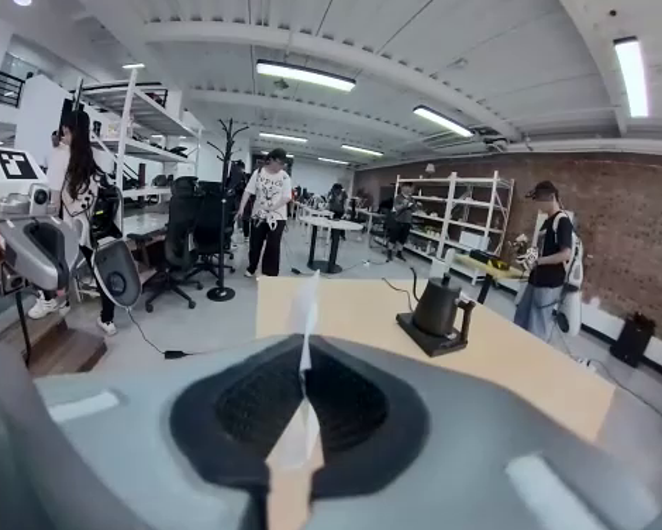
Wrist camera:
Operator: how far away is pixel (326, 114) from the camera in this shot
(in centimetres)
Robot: Roughly 343.6 cm from the viewpoint.
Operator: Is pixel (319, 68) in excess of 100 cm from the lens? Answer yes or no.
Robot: Yes
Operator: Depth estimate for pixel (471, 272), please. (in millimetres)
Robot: The depth is 3684 mm.
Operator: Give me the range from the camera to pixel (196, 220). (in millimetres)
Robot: It's about 1654 mm away.
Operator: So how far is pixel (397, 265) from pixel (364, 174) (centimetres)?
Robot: Close to 301.0 cm.
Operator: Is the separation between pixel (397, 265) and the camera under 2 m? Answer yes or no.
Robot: No
